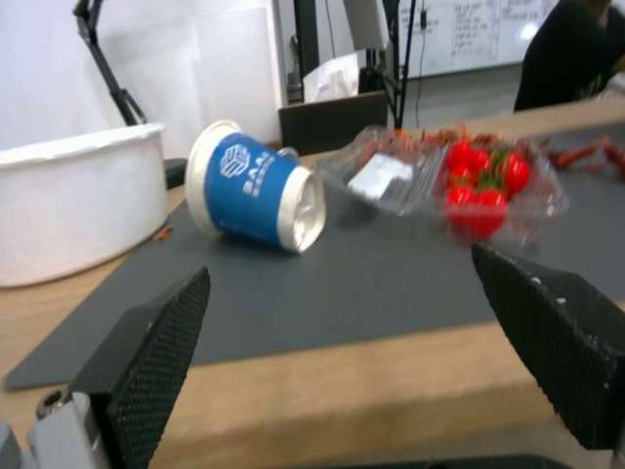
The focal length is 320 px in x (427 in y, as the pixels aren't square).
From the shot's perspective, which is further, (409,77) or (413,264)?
(409,77)

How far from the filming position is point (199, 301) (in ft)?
0.366

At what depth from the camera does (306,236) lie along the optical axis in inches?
11.62

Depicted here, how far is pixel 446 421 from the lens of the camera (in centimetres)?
15.0

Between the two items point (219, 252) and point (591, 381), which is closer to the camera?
point (591, 381)

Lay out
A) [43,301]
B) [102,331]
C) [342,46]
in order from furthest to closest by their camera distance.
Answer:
1. [342,46]
2. [43,301]
3. [102,331]

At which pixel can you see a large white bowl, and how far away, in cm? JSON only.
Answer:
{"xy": [71, 195], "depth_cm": 29.0}

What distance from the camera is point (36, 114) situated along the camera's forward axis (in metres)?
0.713

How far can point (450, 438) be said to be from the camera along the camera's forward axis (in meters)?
0.152

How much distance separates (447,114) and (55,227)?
2.979m

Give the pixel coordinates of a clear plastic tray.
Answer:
(456, 189)

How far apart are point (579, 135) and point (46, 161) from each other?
689mm

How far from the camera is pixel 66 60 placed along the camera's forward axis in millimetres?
688

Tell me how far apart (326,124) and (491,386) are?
561mm

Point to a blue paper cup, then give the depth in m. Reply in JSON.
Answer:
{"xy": [257, 184], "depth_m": 0.274}

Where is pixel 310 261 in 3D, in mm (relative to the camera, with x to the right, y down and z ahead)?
(-1, 14, 272)

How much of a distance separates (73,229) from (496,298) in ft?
1.146

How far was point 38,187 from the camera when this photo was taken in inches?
10.80

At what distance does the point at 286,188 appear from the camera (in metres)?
0.266

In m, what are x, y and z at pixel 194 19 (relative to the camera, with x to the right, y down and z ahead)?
(-0.255, -0.360, 0.683)
